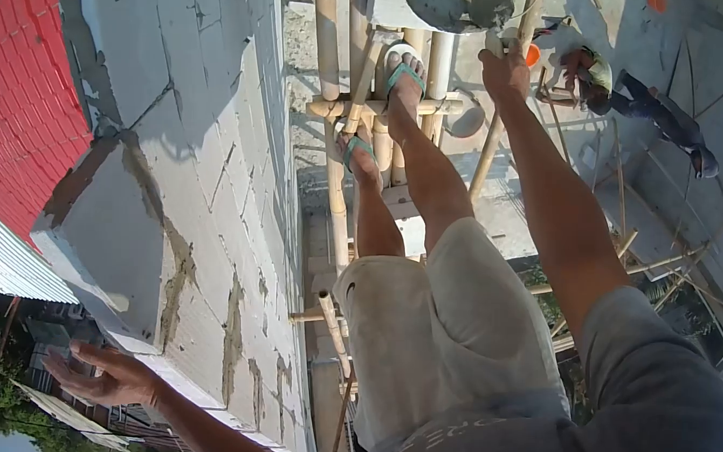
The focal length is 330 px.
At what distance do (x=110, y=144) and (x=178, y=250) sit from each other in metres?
0.25

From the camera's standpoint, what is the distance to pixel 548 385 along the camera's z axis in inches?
16.53

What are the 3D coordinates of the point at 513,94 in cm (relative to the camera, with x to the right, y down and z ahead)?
(21.8, -18.8, 41.6)

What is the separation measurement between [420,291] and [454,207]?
170mm

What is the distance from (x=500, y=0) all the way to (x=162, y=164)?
2.239 feet

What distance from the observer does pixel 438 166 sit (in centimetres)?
66.0

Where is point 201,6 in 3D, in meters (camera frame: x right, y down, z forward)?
(-0.388, -0.505, 0.587)

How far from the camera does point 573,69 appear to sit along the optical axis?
2021mm

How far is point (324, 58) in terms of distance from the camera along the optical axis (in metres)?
0.78

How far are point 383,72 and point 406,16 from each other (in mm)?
188

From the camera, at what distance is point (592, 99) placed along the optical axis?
6.931 ft

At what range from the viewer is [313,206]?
302.0 cm

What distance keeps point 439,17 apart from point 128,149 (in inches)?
22.65

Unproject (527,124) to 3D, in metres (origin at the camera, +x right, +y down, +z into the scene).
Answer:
(0.224, -0.136, 0.395)

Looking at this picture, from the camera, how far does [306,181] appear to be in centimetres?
281.6

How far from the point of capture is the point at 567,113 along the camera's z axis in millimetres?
2623

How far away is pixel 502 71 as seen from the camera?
1.417 feet
